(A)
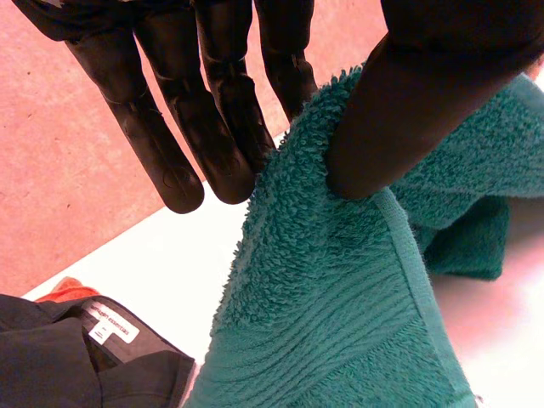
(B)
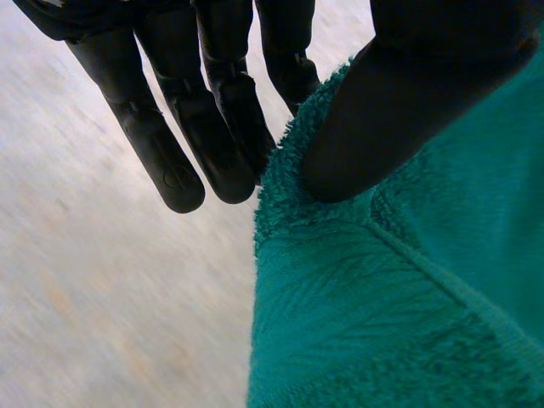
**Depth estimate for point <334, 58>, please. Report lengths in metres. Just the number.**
0.55

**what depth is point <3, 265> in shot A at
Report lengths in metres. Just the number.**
0.57

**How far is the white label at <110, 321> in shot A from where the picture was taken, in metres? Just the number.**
0.36

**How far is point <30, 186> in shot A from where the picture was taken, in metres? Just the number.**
0.57

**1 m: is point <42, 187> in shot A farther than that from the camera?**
nope

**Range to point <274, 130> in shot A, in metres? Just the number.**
0.85

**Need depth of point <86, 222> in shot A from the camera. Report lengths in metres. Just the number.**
0.63

